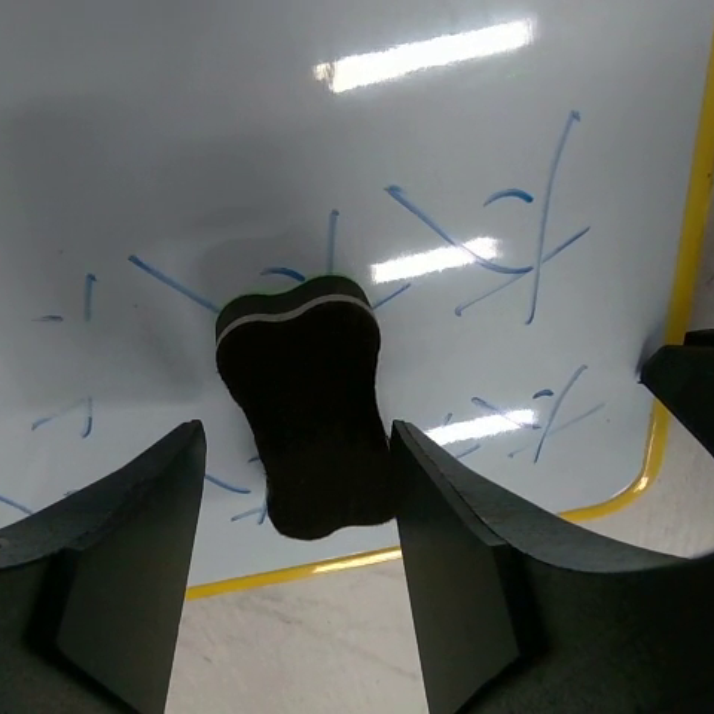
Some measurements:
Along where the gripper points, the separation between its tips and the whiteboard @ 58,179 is 3.1cm.
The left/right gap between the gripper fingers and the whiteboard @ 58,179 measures 4.7cm left.
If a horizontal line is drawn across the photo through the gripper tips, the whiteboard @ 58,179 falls above it.
